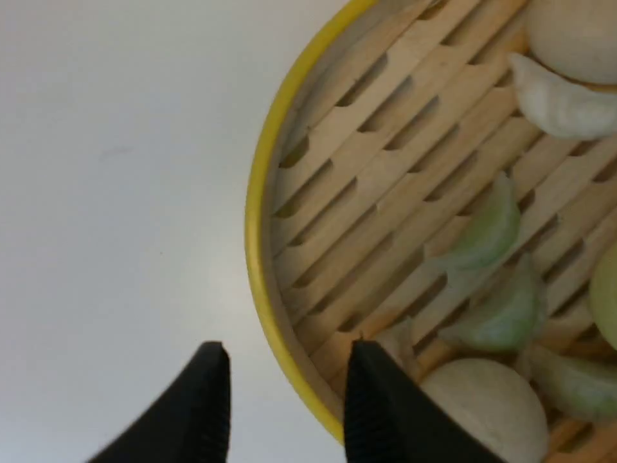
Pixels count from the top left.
Find the distance between pixel (x=289, y=283) and the camera. Report lengths in cm. -> 25.7
camera to pixel (x=331, y=227) distance pls
Report lengths in cm. -> 25.6
pixel (x=357, y=94) or pixel (x=538, y=435) nearer to camera -> pixel (x=538, y=435)
Has pixel (x=175, y=83) got more than 42 cm of space between it and the camera? Reply YES or NO. -> NO
Say the depth of pixel (x=553, y=215). Report lengths in cm. -> 24.9
Find the depth of pixel (x=202, y=152). Report lengths in cm. -> 26.9
Compute the norm of the vector from pixel (x=202, y=152) to pixel (x=357, y=94). Report lengths in cm. -> 7.5
